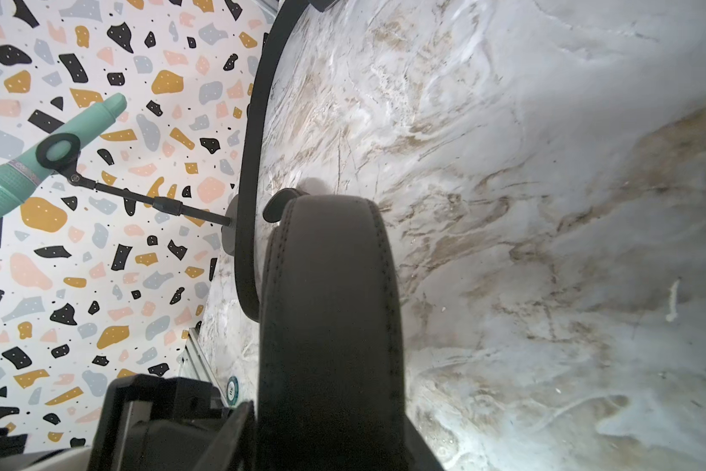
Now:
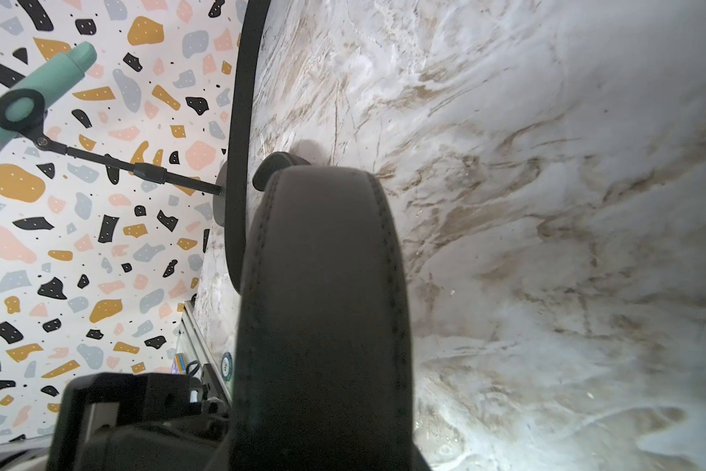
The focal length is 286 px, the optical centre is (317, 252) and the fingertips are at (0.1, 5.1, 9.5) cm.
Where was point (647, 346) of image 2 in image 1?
[597, 346]
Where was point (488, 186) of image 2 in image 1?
[469, 218]
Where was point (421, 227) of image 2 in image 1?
[415, 253]
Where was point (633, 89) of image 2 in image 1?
[573, 145]
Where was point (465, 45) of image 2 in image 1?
[446, 105]
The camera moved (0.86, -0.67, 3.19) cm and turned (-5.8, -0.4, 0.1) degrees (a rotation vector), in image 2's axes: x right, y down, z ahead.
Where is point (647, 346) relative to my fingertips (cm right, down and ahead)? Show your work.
Same point in image 1: (597, 346)
Lens distortion: small
Without the rotation = (597, 346) rotated by (5.8, 0.4, -0.1) degrees = (593, 315)
Shift in x = 593 - 647 = -54 px
Pixels from centre = 593 - 317 = 276 px
Depth = (focal length * move right - pixels from centre * move ahead) / shift = (286 * 0.86 - 276 * 3.19) / (-54) = (245.96 - 880.44) / (-54) = -634.48 / (-54) = 11.7 cm
Right of the camera ~ 13.5 cm
Down from the camera ~ 3.6 cm
Offset = (right, down, depth) - fingertips = (13.5, 3.6, 11.7) - (0.1, 5.1, 9.5) = (13.4, -1.5, 2.2) cm
Between the fingers? no
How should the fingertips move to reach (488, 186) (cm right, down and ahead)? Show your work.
Same point in image 1: (469, 218)
Lens distortion: small
Without the rotation = (469, 218) rotated by (5.8, 0.4, -0.1) degrees = (474, 188)
Shift in x = 474 - 488 = -14 px
Pixels from centre = 474 - 317 = 157 px
Depth = (focal length * move right - pixels from centre * move ahead) / shift = (286 * 0.86 - 157 * 3.19) / (-14) = (245.96 - 500.83) / (-14) = -254.87 / (-14) = 18.2 cm
Right of the camera ~ 10.9 cm
Down from the camera ~ -3.9 cm
Offset = (right, down, depth) - fingertips = (10.9, -3.9, 18.2) - (0.1, 5.1, 9.5) = (10.8, -9.0, 8.7) cm
Between the fingers? no
